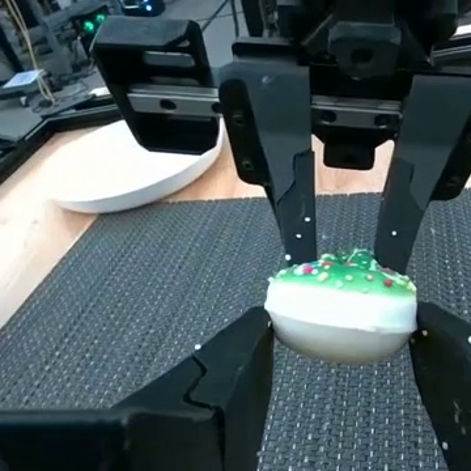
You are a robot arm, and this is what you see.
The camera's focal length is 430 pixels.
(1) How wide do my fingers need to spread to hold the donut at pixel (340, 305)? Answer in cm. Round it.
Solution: ~4 cm.
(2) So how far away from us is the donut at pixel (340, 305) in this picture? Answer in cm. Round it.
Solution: ~9 cm.
